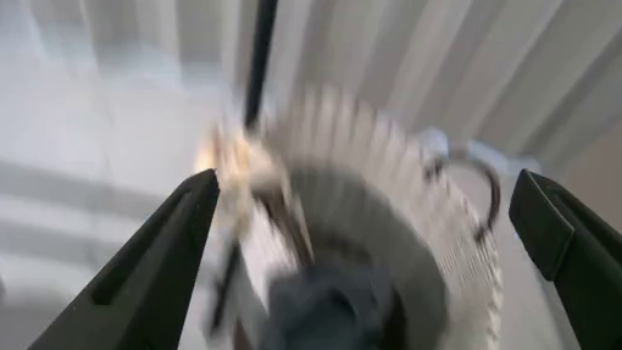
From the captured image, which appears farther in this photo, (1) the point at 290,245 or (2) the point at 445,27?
(2) the point at 445,27

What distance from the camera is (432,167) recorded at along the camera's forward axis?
624 mm

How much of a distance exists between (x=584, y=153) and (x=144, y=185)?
4.093 ft

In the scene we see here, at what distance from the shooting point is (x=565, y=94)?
1.206 meters

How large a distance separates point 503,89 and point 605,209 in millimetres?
447

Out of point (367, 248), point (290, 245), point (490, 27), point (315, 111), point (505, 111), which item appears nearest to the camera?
point (290, 245)

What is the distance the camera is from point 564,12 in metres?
1.032

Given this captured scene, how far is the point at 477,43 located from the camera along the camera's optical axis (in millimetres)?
1108

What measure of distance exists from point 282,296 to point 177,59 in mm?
1069

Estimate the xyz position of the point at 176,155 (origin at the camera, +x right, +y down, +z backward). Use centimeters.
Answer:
(-37.6, -5.4, -113.2)

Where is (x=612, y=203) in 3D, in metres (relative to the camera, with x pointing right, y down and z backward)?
(0.790, 0.072, -0.973)

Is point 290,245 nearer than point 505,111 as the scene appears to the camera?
Yes

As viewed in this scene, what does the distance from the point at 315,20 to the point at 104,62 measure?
67.1 centimetres

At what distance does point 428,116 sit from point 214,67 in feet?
2.345

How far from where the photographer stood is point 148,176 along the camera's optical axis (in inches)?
41.93

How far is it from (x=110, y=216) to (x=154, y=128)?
324 millimetres

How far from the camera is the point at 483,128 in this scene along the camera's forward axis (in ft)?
4.350

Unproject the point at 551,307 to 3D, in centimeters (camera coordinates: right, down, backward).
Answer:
(68.1, 37.6, -105.2)

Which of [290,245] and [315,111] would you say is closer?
[290,245]

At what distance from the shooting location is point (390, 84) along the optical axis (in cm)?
125.0

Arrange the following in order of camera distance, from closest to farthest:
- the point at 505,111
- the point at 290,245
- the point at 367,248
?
1. the point at 290,245
2. the point at 367,248
3. the point at 505,111

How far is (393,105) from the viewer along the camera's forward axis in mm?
1305

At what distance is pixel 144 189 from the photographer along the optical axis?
40.68 inches
